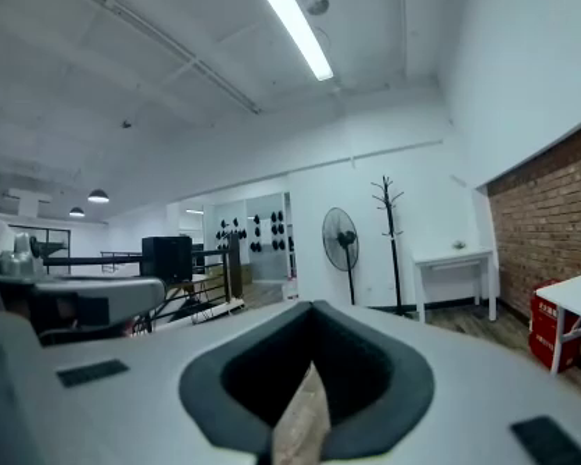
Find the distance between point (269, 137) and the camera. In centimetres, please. 321.6 centimetres
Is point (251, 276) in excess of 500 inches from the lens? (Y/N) N
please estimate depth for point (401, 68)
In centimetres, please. 211.6 centimetres
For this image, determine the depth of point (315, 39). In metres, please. 1.406 metres
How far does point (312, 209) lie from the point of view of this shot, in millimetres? 2932 millimetres
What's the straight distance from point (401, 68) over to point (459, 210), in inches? 82.8 inches
